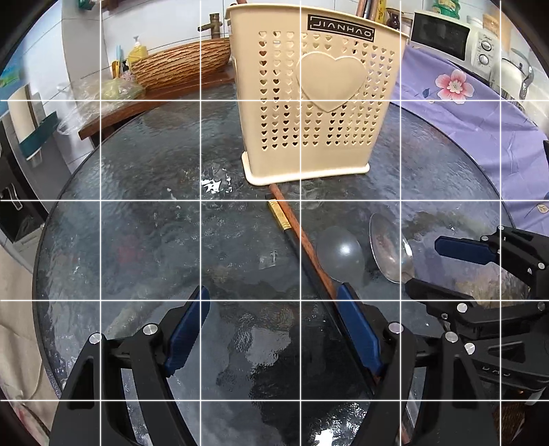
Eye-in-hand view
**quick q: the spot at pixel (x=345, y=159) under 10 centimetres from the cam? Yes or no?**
no

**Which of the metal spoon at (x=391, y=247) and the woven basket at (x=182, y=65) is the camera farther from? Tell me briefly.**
The woven basket is more distant.

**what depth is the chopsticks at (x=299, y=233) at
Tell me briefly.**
Somewhere near 15.3 centimetres.

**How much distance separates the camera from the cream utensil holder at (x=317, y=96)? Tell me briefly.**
Maybe 13.0 centimetres.

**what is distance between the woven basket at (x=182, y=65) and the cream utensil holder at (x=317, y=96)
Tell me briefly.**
Roughly 60.5 centimetres.

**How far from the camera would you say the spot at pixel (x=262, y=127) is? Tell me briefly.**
About 14.8 centimetres.

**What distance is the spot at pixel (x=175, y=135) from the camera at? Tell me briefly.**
27.7 centimetres or so.

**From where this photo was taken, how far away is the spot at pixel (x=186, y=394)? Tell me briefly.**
Roughly 8.9 centimetres.

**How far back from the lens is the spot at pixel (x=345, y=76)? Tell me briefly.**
It's roughly 11.7 centimetres from the lens.

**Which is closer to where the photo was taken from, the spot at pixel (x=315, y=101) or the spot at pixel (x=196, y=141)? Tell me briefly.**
That's the spot at pixel (x=315, y=101).

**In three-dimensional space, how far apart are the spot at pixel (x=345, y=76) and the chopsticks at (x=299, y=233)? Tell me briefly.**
roughly 12.5 centimetres

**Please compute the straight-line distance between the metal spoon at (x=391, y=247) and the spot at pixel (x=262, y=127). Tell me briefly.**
About 13.1 centimetres.

